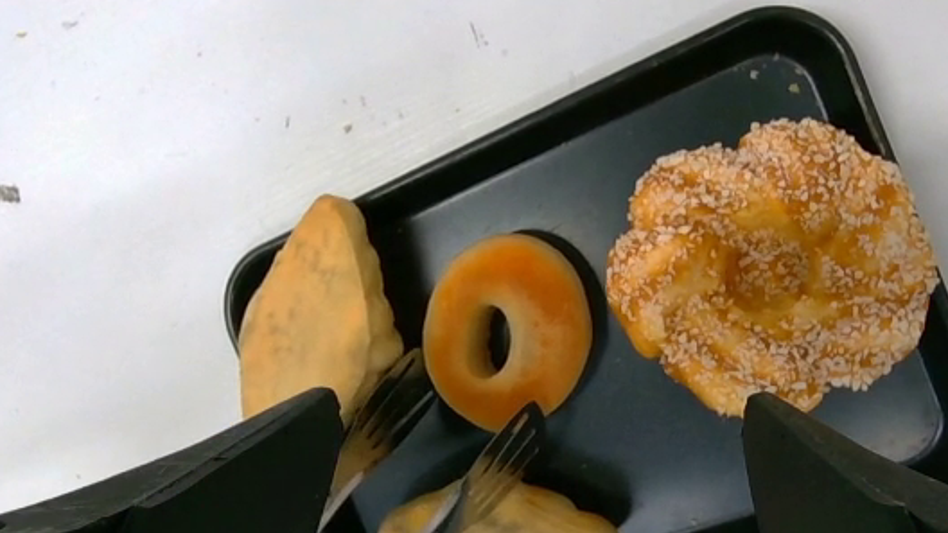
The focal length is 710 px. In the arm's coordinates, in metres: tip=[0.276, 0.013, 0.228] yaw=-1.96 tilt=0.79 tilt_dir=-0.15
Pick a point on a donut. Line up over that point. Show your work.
Donut: pixel (505, 327)
Spot straight below the gripper: (631, 331)
Gap right in the image ≈ -0.073 m
Gap up in the image ≈ -0.008 m
Image right, in the arm's axes = (cos(yaw), sin(yaw)) = (cos(-1.96), sin(-1.96)) = (-0.379, -0.925)
Image up, in the arm's axes = (-sin(yaw), cos(yaw)) = (0.925, -0.379)
Move = gap right × image right + gap up × image up = -0.073 × (-0.379, -0.925) + (-0.008) × (0.925, -0.379) = (0.020, 0.071) m
Target = tip + move = (0.276, 0.013) + (0.020, 0.071) = (0.296, 0.084) m
Distance to move = √(0.020² + 0.071²) = 0.074 m
Lined up before moving (within 0.02 m)? 0.074 ≥ 0.02, so no
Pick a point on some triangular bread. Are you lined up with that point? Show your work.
Triangular bread: pixel (313, 320)
Spot straight below the gripper: (631, 331)
Gap right in the image ≈ -0.160 m
Gap up in the image ≈ -0.003 m
Image right, in the arm's axes = (cos(yaw), sin(yaw)) = (cos(-1.96), sin(-1.96)) = (-0.379, -0.925)
Image up, in the arm's axes = (-sin(yaw), cos(yaw)) = (0.925, -0.379)
Move = gap right × image right + gap up × image up = -0.160 × (-0.379, -0.925) + (-0.003) × (0.925, -0.379) = (0.058, 0.149) m
Target = tip + move = (0.276, 0.013) + (0.058, 0.149) = (0.334, 0.162) m
Distance to move = √(0.058² + 0.149²) = 0.160 m
Lined up (within 0.02 m)? 0.160 ≥ 0.02, so no
